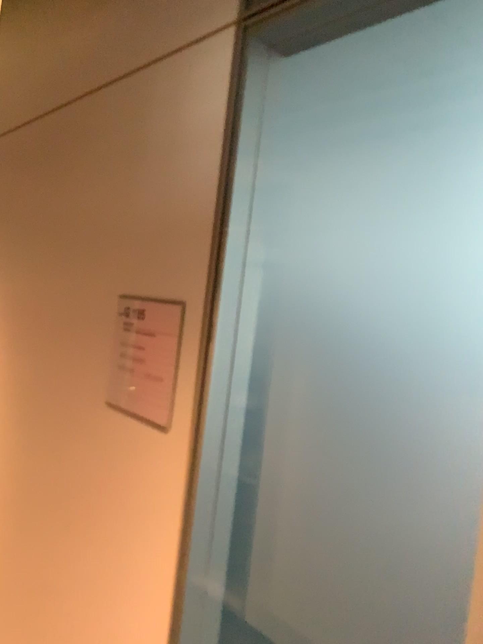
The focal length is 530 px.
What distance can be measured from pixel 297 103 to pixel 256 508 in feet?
2.15

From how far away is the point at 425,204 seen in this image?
0.68 metres

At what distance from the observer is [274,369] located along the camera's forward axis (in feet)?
2.80

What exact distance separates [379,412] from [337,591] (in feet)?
0.84

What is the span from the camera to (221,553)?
0.87 meters

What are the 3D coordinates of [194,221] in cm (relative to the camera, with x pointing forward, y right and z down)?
(86, -8, -15)

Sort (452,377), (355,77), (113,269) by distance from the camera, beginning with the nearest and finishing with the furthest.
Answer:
(452,377), (355,77), (113,269)

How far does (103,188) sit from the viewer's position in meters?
1.12

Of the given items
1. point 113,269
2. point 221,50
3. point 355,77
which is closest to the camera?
point 355,77

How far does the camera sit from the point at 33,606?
1.22 metres

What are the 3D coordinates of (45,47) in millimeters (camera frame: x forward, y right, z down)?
(1426, -523, -716)

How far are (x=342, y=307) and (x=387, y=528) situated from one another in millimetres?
298

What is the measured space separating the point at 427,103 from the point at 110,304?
668 mm

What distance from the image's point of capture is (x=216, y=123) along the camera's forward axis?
0.84m

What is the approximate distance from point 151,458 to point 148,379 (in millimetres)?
132

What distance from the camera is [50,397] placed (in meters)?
1.24

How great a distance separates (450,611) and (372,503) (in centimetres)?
14

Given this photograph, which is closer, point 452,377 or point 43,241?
point 452,377

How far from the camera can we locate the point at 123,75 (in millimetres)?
1090

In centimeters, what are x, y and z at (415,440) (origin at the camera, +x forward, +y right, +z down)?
(66, 22, 16)

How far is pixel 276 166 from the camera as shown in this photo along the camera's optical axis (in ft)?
2.85

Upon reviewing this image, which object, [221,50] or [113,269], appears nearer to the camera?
[221,50]

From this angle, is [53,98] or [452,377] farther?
[53,98]
